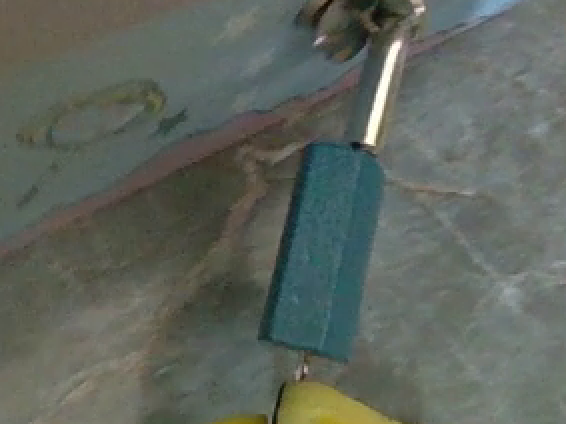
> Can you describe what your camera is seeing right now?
A teal block-shaped item with flat, angled sides and a shiny metal rod at its top lies over a mottled grey surface with pale vein-like lines. Something yellow shows at the bottom edge, and a blue-grey area with a reddish border and a yellowish ring marking fills the upper left.
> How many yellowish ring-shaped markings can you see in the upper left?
Just one
> Which of the point at (321, 247) or the surface at (395, 179) is the shorter distance from the camera? Return JSON.
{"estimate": "point at (321, 247)"}
> What's the range from the camera to the surface at (451, 299), in cm? Round it. Return JSON.
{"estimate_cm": 14}
> From where this photo was taken, how far away is the surface at (57, 357), in cm? Round it. Return JSON.
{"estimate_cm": 11}
> Depth estimate for the surface at (387, 1), please. (Unit: cm) Round it. Return JSON.
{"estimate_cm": 10}
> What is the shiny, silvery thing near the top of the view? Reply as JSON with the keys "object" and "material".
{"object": "rod", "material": "metal"}
